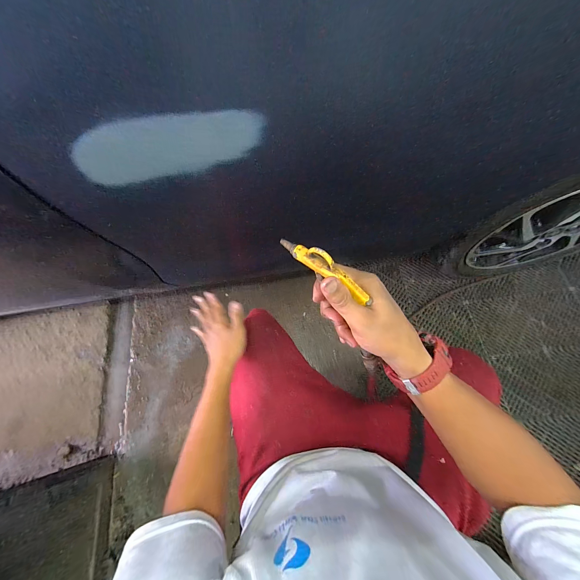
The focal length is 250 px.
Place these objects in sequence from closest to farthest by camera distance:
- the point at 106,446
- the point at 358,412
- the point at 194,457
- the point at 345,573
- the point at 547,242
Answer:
the point at 345,573, the point at 194,457, the point at 358,412, the point at 547,242, the point at 106,446

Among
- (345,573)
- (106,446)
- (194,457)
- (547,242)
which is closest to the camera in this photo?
(345,573)

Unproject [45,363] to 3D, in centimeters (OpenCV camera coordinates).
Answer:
(-92.3, 27.6, 93.1)

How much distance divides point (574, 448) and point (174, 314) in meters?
1.375

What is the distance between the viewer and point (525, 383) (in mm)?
809

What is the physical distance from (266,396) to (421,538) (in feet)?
1.087

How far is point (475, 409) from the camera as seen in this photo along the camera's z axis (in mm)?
277

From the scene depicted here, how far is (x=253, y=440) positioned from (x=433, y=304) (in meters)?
0.780

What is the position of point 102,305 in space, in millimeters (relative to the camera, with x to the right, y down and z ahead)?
(-763, 62, 1005)

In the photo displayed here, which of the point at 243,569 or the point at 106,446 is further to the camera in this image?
the point at 106,446

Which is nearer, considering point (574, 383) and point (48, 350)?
point (574, 383)

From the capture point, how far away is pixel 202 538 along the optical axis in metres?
0.290

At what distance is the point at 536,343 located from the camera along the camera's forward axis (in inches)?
33.80

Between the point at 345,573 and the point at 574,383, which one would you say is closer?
the point at 345,573

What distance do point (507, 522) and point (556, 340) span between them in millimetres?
905

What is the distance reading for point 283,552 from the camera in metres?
0.235

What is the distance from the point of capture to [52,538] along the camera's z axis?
60.0cm

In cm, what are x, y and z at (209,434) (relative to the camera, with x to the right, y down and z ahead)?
(-13.4, 24.2, 41.4)

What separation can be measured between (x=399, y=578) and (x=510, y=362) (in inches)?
35.66

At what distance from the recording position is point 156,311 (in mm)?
992

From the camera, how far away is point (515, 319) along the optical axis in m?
0.884

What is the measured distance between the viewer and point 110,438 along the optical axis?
83.1 centimetres

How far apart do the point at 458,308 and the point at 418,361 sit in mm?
804
